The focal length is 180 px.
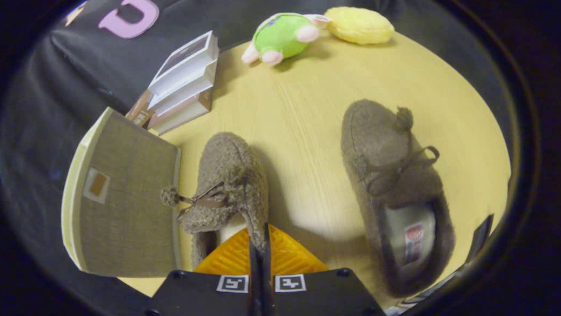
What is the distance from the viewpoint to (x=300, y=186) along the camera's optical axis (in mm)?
205

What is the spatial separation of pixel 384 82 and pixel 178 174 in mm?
399

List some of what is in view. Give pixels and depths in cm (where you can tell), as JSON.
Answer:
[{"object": "storage box", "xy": [127, 207], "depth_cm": 14.9}, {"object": "yellow plush", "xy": [359, 25]}, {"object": "green plush toy", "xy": [282, 36], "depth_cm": 25.8}, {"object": "pale wooden table", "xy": [300, 104], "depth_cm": 26.5}]

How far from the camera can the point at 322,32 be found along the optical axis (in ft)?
1.185

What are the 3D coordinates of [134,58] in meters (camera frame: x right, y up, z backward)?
(-0.651, 0.543, -0.468)

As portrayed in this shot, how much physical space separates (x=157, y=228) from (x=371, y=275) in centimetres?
28.1

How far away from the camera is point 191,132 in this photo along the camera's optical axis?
0.315m

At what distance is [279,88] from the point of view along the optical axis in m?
0.297

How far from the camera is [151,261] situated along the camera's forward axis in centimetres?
14.8

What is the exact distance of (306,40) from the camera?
0.252 m

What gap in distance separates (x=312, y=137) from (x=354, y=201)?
0.352ft

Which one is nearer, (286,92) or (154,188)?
(154,188)

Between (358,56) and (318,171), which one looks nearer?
(318,171)

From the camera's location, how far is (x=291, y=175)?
0.215m

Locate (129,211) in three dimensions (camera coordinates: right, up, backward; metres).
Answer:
(-0.184, -0.076, -0.149)

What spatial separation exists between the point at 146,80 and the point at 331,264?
3.371ft

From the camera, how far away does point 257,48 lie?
29.9 centimetres

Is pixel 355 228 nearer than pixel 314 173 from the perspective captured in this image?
Yes
